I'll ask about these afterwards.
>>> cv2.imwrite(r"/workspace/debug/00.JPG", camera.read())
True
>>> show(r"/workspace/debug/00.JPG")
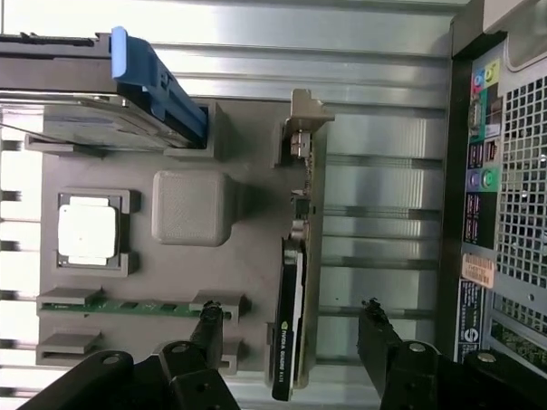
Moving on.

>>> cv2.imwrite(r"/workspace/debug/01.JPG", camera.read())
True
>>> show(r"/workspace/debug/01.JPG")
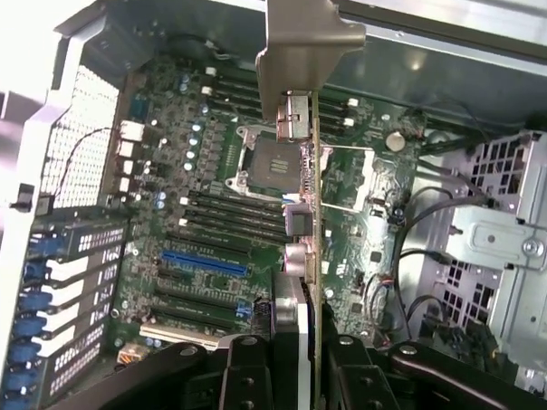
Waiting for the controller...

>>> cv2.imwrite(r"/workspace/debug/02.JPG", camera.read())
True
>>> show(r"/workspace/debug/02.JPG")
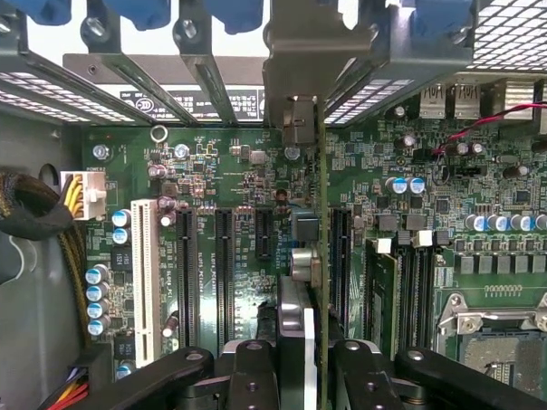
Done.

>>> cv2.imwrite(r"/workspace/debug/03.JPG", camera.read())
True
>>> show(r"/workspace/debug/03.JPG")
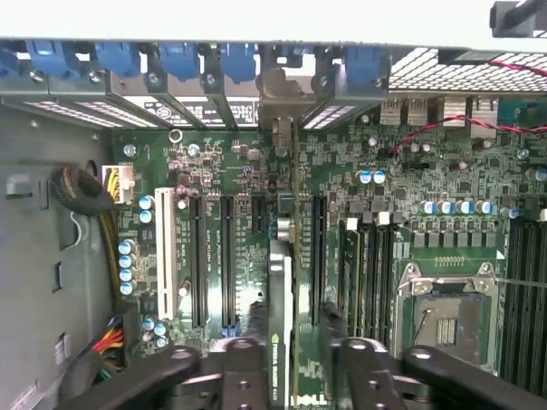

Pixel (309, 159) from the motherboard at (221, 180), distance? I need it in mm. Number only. 61
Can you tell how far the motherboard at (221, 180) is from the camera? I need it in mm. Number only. 240
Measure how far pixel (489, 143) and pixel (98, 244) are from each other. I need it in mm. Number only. 264
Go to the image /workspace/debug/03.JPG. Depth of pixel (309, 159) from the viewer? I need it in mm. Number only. 241
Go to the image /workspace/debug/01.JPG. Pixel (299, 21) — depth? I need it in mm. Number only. 90
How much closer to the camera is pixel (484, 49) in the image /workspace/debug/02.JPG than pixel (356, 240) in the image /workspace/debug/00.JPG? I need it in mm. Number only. 151
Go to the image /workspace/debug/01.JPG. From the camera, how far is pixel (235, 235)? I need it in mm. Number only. 375
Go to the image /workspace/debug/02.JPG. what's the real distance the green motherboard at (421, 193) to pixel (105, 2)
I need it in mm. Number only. 172
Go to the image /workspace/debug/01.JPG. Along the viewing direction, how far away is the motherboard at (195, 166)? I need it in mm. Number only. 374
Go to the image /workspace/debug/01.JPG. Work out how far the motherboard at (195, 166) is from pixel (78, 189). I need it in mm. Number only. 114
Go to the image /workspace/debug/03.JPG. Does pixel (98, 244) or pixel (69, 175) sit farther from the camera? pixel (98, 244)
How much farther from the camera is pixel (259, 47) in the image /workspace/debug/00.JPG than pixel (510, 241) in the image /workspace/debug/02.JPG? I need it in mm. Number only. 79
